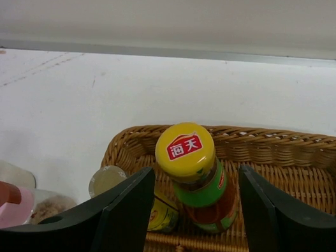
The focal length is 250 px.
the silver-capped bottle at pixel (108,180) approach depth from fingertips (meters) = 0.009
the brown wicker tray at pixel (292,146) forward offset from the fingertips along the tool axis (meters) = 0.092
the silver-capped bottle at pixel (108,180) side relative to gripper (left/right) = left
